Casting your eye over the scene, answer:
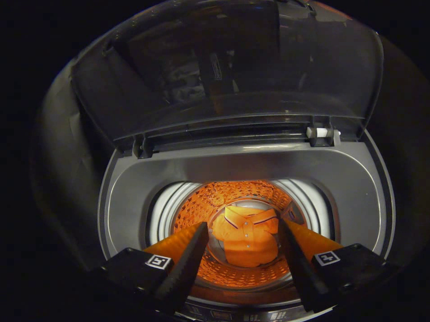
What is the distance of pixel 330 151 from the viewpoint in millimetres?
116

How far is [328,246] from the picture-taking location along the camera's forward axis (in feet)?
0.216

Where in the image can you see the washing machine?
(129, 210)

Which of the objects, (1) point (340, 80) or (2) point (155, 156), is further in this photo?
(2) point (155, 156)

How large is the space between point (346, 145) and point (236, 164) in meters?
0.130

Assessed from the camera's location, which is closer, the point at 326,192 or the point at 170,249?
the point at 170,249

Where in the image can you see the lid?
(229,70)

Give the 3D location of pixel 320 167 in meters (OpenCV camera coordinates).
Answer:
(0.118, 0.008, 0.136)

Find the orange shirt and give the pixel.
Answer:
[247, 240]

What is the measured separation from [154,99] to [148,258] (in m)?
0.167

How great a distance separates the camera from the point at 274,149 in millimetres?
137

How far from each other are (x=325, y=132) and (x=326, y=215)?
11.7 centimetres

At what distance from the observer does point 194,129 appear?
0.168 m

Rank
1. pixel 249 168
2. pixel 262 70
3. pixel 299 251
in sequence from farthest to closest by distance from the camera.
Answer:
1. pixel 249 168
2. pixel 262 70
3. pixel 299 251

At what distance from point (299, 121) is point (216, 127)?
0.089m

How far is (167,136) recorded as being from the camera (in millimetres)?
183

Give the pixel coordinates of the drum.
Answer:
(238, 195)

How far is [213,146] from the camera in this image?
0.165 m

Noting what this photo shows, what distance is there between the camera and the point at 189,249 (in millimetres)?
95

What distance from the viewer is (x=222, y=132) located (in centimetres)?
16.3

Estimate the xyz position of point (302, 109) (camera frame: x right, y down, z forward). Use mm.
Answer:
(85, -61, 121)

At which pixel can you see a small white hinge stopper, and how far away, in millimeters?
(321, 133), 119 millimeters
